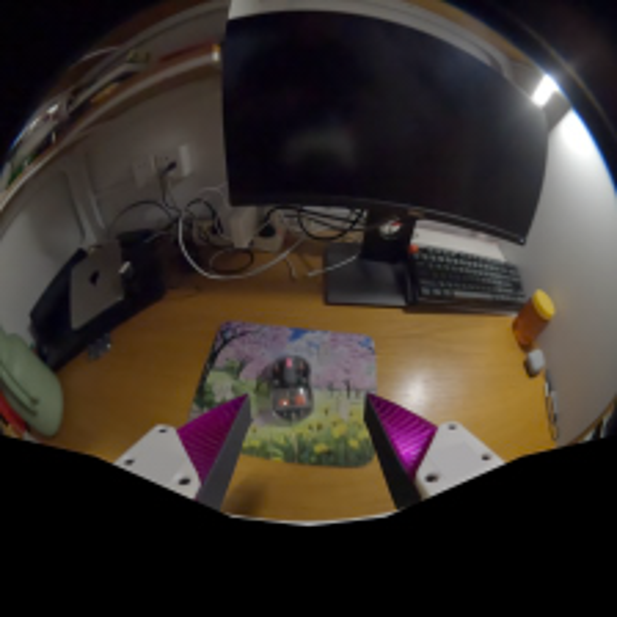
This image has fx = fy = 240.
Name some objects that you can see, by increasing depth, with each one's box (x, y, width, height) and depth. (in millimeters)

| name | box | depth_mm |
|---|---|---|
| black computer mouse | [270, 355, 44, 66] | 302 |
| floral mouse pad | [190, 322, 187, 144] | 306 |
| black keyboard | [410, 248, 116, 63] | 422 |
| white wall socket | [154, 143, 39, 36] | 440 |
| white wall socket | [132, 154, 22, 33] | 445 |

